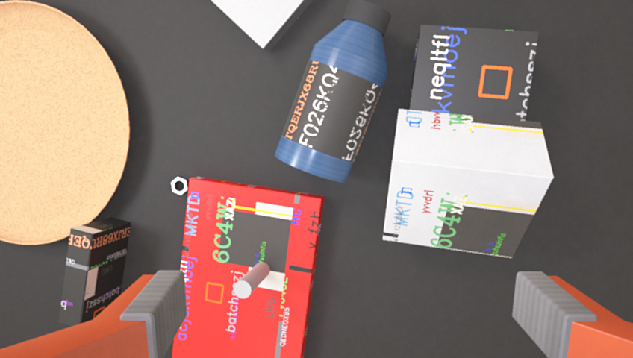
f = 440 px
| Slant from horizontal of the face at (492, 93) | 0 deg |
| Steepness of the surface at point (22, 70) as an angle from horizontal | 0 deg |
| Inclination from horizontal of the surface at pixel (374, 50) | 50 deg |
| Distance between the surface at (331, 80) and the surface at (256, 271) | 14.3 cm |
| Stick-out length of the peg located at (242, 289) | 4.5 cm |
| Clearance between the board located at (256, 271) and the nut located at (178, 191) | 0.5 cm |
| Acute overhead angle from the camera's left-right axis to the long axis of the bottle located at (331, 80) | 69 deg |
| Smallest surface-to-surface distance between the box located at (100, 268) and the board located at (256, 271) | 5.5 cm |
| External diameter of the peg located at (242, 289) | 1.2 cm |
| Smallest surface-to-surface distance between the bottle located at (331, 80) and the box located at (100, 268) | 14.5 cm |
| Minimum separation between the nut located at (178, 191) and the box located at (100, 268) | 5.0 cm |
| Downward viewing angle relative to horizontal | 79 deg |
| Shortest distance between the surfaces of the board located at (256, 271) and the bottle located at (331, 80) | 2.0 cm |
